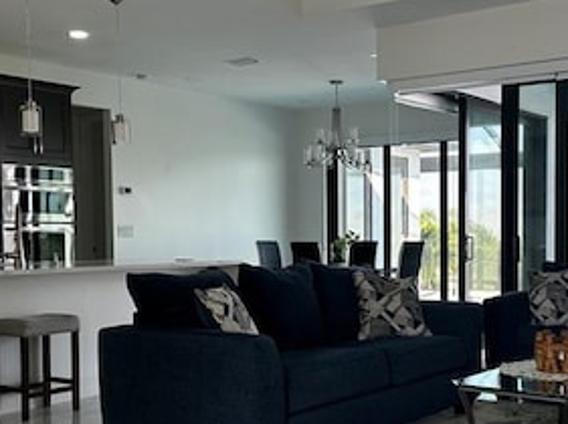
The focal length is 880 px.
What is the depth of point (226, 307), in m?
4.113
